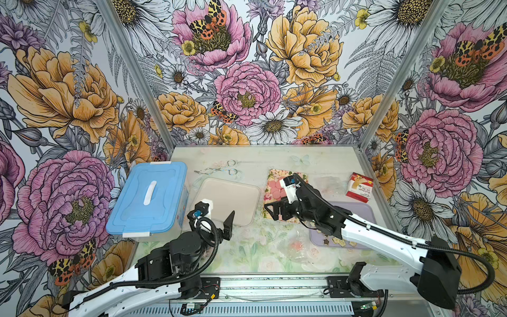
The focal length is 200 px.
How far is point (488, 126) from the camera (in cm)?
58.8
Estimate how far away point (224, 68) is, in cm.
92.1
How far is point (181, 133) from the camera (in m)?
1.211
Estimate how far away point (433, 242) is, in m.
0.440
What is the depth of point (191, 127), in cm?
118.1
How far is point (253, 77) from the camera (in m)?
0.957
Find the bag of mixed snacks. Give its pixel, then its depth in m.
(294, 248), 0.810 m
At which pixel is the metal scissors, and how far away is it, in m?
(230, 163), 1.156 m
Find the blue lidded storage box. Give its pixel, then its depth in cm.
(152, 204), 78.8 cm
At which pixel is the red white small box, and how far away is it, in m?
(360, 187), 1.002 m
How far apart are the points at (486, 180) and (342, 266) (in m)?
0.542
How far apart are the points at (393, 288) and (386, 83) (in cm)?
88.2
